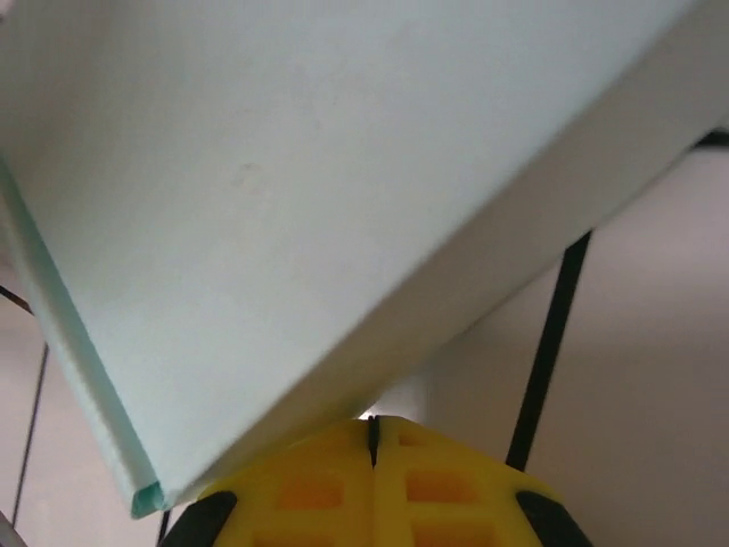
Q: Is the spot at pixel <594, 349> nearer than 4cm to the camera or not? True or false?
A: false
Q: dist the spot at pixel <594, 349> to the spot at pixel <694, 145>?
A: Best guess: 4.1cm.
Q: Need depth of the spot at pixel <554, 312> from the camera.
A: Looks like 9.1cm.
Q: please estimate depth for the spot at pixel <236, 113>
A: Roughly 7.0cm from the viewpoint.
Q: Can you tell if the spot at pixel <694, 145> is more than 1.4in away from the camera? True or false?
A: true
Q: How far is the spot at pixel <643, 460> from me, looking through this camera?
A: The depth is 8.1cm.
